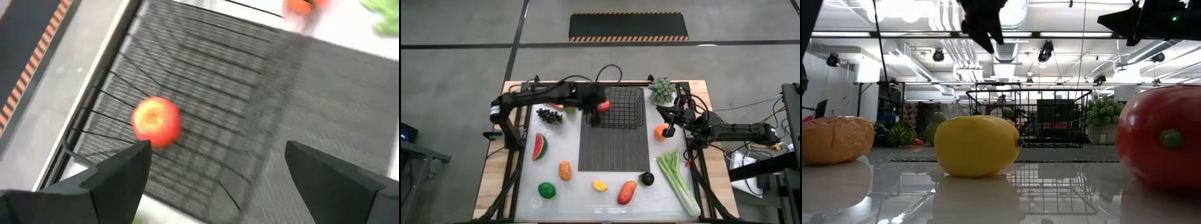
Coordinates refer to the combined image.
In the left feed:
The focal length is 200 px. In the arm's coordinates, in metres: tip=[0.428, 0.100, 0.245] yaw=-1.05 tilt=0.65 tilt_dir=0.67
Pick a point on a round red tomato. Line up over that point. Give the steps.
Round red tomato: at (156, 121)
Going straight down, the gripper lands at: (224, 165)
Error right in the image ≈ -0.091 m
Error up in the image ≈ 0.058 m
Image right, in the arm's axes = (cos(yaw), sin(yaw)) = (cos(-1.05), sin(-1.05)) = (0.498, -0.867)
Image up, in the arm's axes = (-sin(yaw), cos(yaw)) = (0.867, 0.498)
Move = error right × image right + error up × image up = -0.091 × (0.498, -0.867) + 0.058 × (0.867, 0.498) = (0.005, 0.108) m
Target = tip + move = (0.428, 0.100) + (0.005, 0.108) = (0.433, 0.208) m
Length of the move = √(0.005² + 0.108²) = 0.108 m
Lined up before the move (within 0.02 m)? 0.108 ≥ 0.02, so no
